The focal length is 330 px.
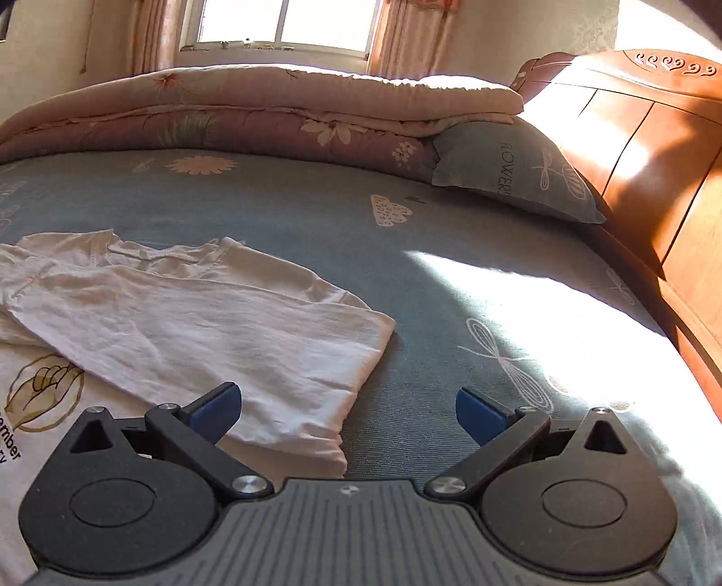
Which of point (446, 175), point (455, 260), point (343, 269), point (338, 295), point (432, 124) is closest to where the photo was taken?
point (338, 295)

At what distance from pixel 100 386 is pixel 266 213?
321mm

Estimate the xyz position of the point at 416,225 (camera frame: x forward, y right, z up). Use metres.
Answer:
(0.484, 0.101, 0.126)

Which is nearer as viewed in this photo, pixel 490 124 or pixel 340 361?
pixel 340 361

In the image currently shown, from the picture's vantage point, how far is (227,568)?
0.035 meters

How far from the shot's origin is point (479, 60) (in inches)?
64.95

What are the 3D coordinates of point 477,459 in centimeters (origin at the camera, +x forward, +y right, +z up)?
(6.5, 2.8, -3.3)

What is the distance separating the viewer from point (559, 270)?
46.8 cm

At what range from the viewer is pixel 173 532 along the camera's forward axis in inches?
1.53

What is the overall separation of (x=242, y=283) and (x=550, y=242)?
0.571m

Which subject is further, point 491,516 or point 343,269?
point 343,269

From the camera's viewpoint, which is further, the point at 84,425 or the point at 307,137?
the point at 307,137

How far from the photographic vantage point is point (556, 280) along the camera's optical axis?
0.436 meters

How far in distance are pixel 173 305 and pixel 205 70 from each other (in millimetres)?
711

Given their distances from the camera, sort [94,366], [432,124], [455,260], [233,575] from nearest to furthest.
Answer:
[233,575] → [94,366] → [455,260] → [432,124]

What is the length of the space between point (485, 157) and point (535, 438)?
672 mm

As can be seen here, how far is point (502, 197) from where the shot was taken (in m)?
0.628

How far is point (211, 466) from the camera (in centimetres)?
6.1

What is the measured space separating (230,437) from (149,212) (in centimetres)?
36.9

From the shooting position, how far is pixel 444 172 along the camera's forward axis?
0.619 metres

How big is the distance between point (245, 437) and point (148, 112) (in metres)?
0.873

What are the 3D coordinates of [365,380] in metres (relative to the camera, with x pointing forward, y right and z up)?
(0.230, 0.012, -0.049)

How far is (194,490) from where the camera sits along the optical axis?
5.1cm
